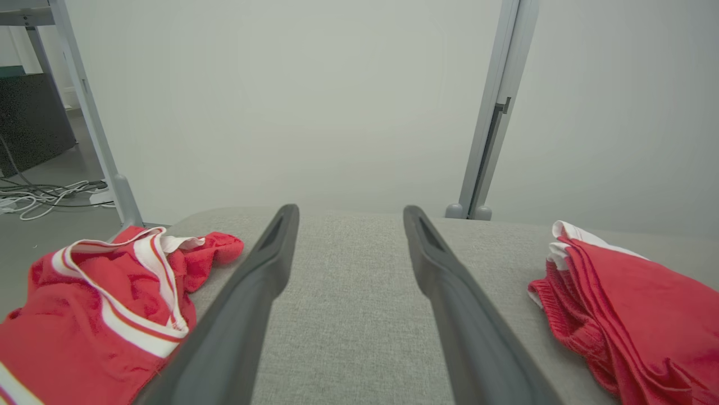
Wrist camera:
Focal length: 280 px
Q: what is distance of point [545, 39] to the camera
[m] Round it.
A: Approx. 0.52 m.
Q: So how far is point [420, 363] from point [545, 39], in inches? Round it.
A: Approx. 24 in.
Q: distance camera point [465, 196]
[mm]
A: Approx. 687 mm.
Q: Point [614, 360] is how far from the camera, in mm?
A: Approx. 165 mm.
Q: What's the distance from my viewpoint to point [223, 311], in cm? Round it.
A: Approx. 6 cm.
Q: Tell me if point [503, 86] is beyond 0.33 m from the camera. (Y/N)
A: Y.
